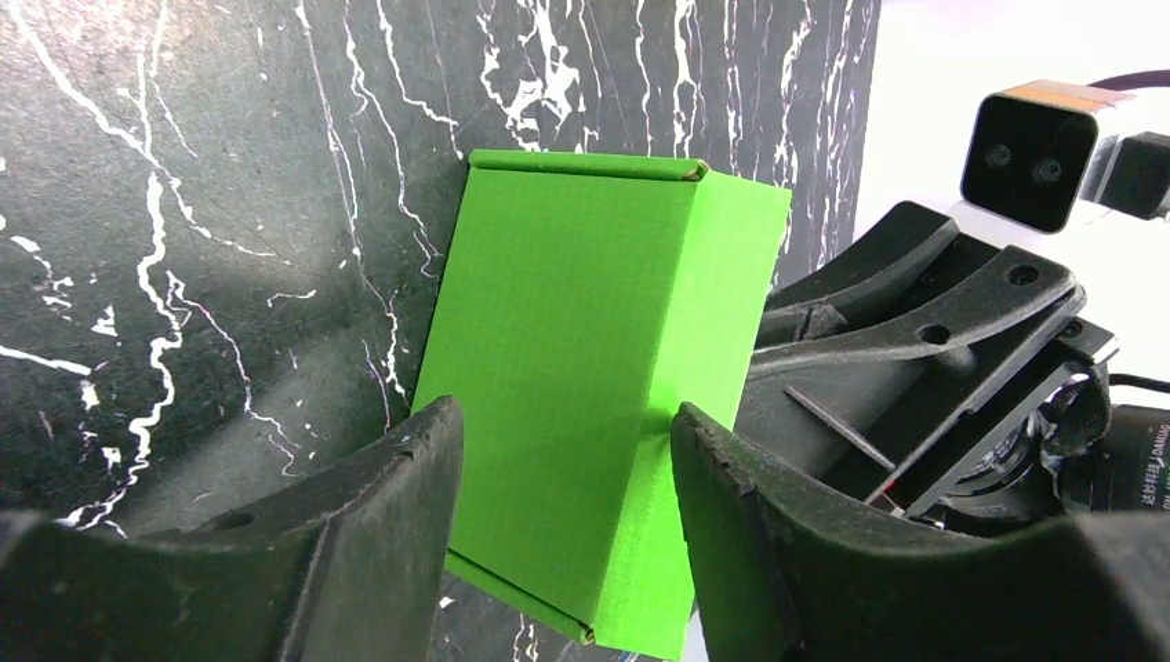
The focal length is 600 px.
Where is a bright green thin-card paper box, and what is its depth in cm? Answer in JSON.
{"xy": [611, 261], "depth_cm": 16.0}
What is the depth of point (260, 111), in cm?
13.9
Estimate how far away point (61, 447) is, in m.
0.121
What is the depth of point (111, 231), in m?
0.121
